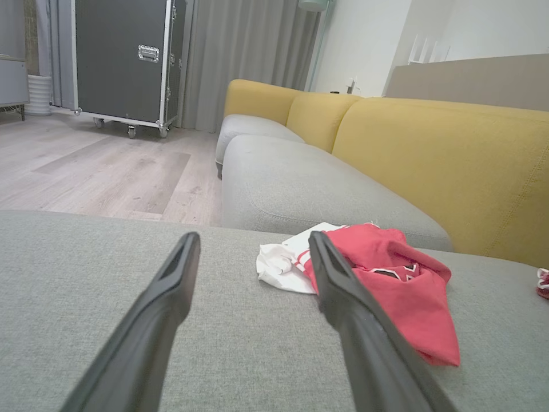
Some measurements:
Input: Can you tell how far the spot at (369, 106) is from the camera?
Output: About 1.424 meters
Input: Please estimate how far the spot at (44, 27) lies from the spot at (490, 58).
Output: About 3.820 meters
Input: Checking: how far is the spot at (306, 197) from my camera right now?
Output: About 0.697 meters
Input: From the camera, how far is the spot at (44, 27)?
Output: About 2.711 meters
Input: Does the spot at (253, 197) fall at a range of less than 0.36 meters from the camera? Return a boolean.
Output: False
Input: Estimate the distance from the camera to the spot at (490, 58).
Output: About 1.141 meters
